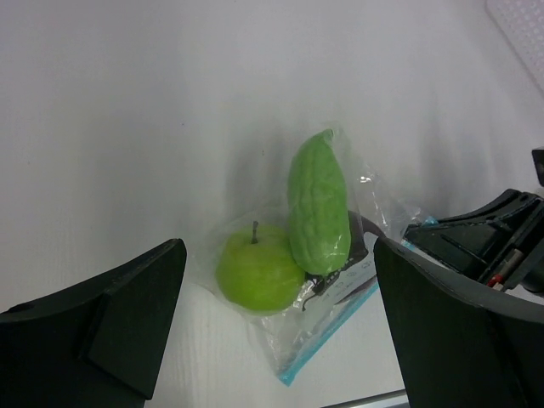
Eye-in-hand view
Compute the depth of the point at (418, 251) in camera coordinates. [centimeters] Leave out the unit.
36.0
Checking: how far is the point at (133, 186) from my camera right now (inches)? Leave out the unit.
12.2
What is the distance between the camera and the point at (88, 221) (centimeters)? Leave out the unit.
29.8
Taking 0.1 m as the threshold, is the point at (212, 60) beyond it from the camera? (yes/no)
yes
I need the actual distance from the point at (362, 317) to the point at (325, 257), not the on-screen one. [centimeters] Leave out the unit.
16.1
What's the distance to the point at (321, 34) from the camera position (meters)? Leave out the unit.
0.380
